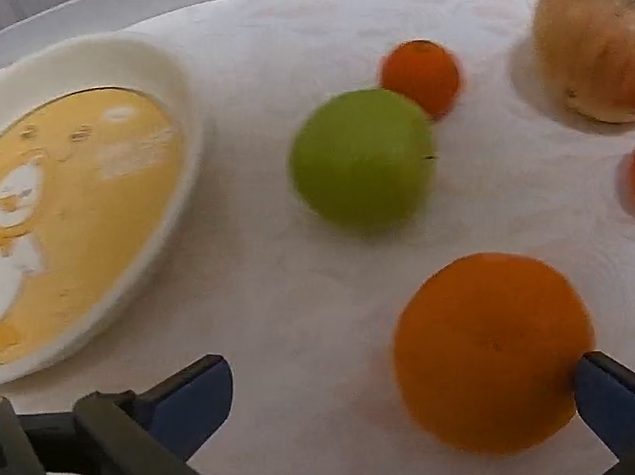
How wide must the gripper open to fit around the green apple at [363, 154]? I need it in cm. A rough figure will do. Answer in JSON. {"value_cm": 5}
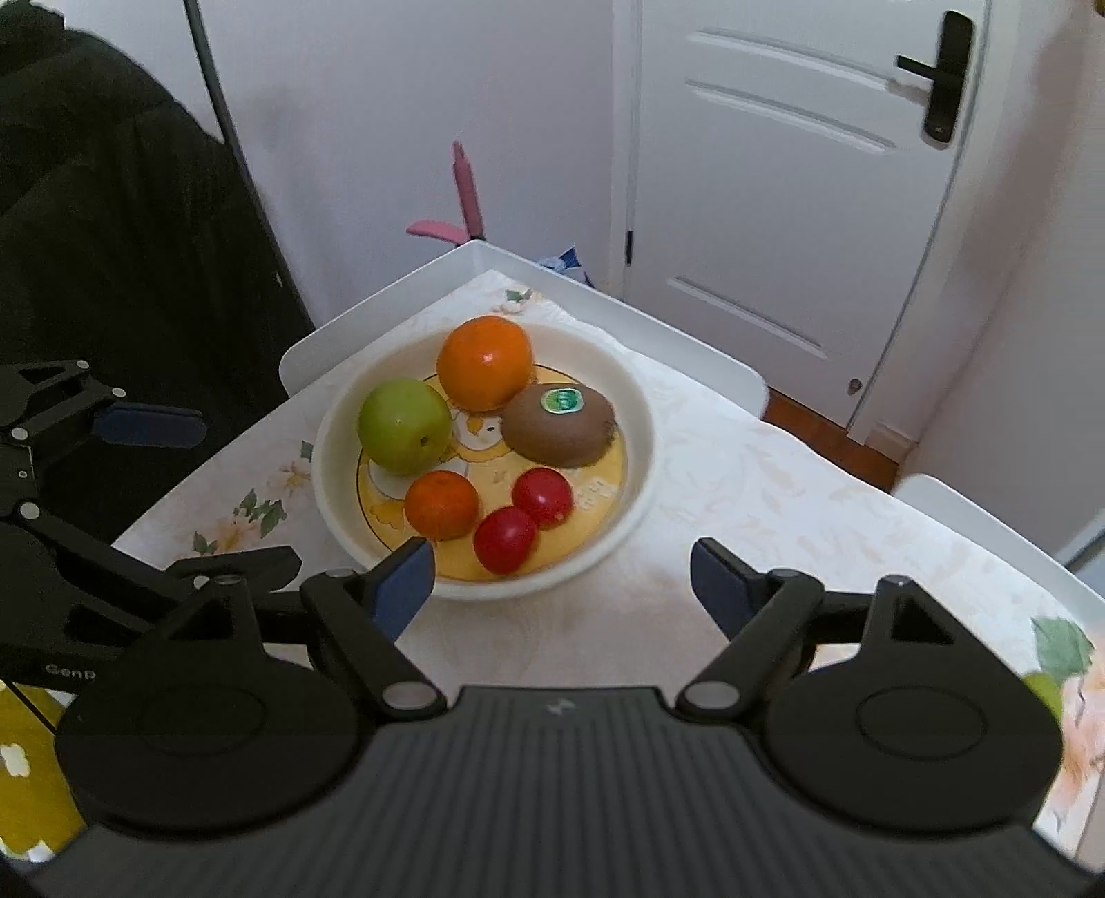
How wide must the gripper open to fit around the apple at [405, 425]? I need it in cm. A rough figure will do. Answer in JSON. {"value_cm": 5}
